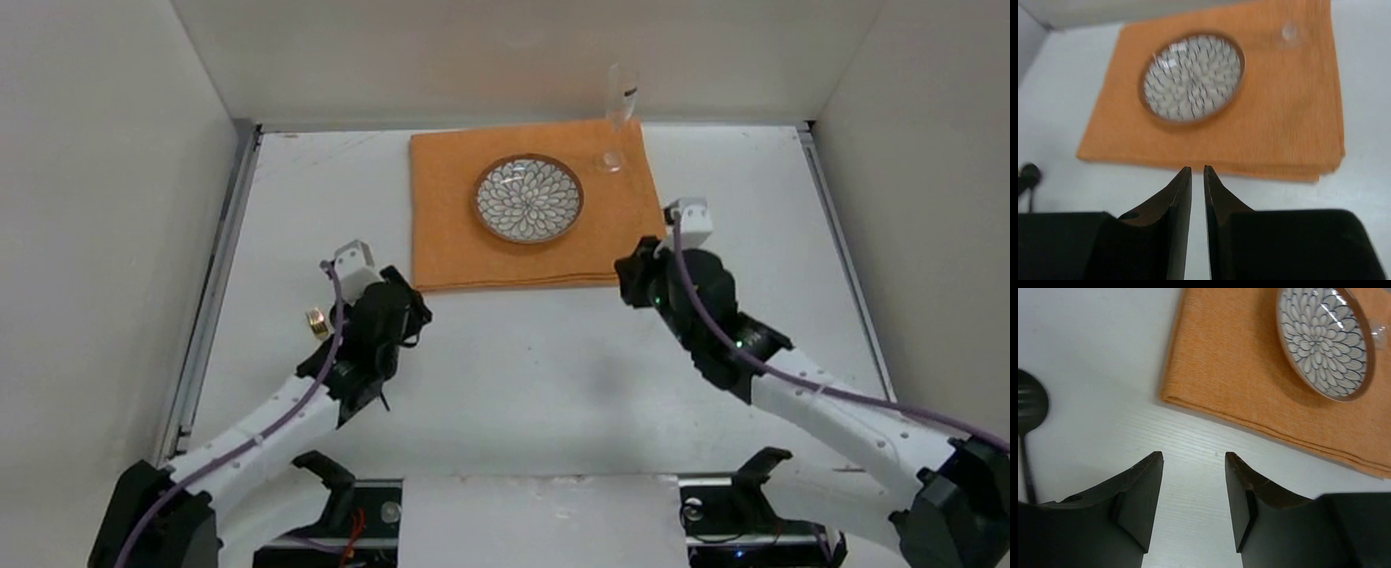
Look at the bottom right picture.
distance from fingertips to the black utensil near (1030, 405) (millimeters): 145
